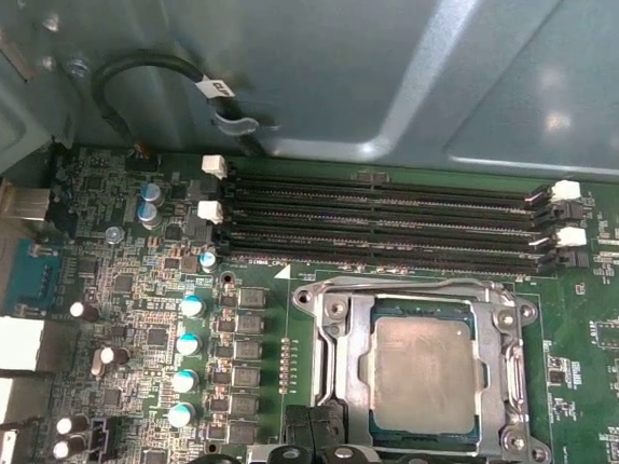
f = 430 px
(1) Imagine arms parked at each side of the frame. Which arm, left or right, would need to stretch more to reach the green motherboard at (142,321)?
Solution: Right.
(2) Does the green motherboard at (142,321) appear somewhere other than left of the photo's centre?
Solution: No.
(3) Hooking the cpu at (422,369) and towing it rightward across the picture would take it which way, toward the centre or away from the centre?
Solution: Away from the centre.
